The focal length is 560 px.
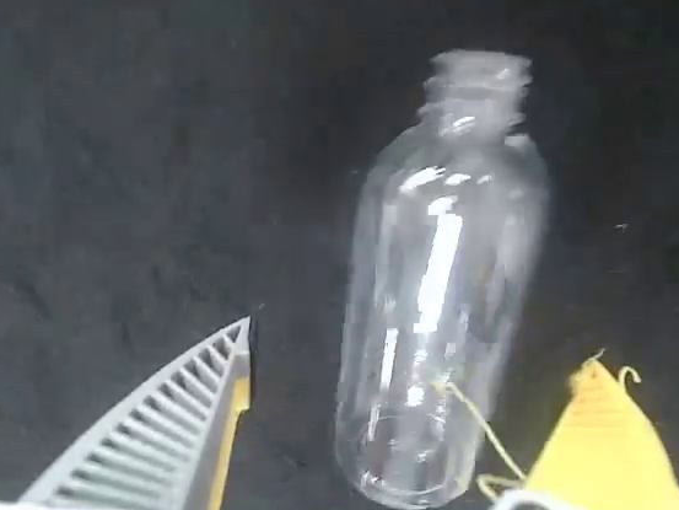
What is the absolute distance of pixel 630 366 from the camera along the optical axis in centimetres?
17.4

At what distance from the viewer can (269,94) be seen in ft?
0.451

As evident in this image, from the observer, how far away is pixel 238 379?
4.59 inches

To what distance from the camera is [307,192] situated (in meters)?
0.148

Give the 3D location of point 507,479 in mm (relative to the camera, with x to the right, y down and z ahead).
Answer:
(56, 76, 191)

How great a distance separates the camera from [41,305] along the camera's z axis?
0.158 meters

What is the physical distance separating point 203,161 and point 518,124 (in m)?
0.081

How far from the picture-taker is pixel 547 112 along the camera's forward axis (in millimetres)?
142

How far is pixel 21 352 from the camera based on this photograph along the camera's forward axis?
0.164 meters

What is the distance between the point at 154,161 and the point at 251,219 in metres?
0.029

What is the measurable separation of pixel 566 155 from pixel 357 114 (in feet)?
0.180

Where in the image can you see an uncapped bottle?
[441, 275]

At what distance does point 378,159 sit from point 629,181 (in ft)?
0.216

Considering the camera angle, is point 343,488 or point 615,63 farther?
point 343,488

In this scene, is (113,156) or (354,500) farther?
(354,500)

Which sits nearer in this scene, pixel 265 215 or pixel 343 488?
pixel 265 215

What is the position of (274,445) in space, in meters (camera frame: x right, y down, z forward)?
(-0.021, 0.063, 0.183)

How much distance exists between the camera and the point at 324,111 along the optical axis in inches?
5.49
